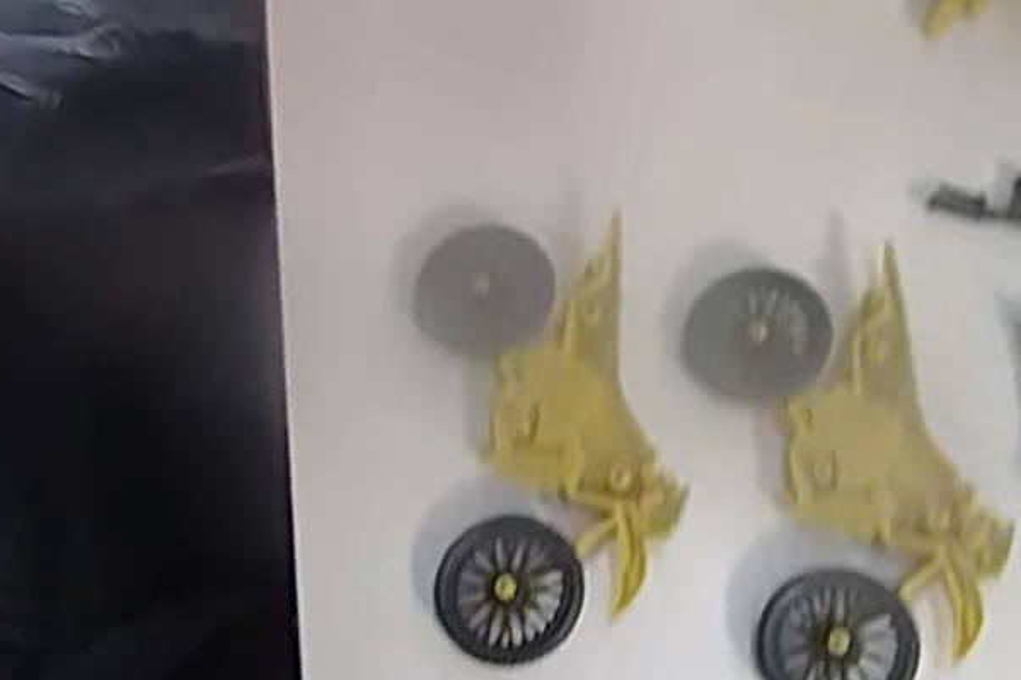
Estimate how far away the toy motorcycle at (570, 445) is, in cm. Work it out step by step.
Edge pixels: (610, 225), (615, 617)
True size ~ 10.4 cm
Size in the image = sqrt((615 - 610)**2 + (617 - 225)**2) = 392 px
Focal length ~ 1150 px
Distance = focal length * true size / size in the image = 1150 * 10.4 / 392 = 30.5 cm
